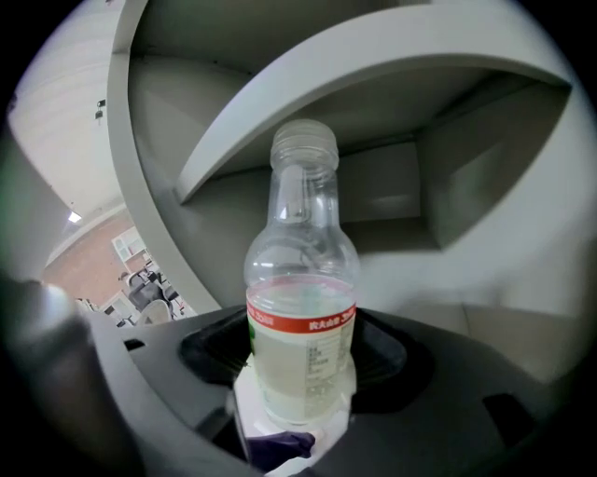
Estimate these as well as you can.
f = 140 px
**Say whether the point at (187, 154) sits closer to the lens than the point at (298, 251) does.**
No

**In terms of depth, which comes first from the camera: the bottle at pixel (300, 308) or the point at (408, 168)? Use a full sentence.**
From the camera's viewpoint, the closer of the bottle at pixel (300, 308) and the point at (408, 168) is the bottle at pixel (300, 308).

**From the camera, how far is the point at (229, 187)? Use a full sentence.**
The point at (229, 187) appears at a camera distance of 17.2 centimeters.

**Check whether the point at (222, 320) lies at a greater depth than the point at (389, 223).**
No

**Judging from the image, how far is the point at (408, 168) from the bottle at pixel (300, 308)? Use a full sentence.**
The vector from the point at (408, 168) to the bottle at pixel (300, 308) has a length of 38.5 centimeters.

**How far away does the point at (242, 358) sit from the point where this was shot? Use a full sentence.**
From the lens, the point at (242, 358) is about 6.5 centimeters away.

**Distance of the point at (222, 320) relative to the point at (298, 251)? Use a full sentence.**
The distance of the point at (298, 251) from the point at (222, 320) is about 5.0 centimeters.

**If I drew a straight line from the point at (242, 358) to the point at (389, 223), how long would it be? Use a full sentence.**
Going straight from the point at (242, 358) to the point at (389, 223) covers 39.7 centimeters.

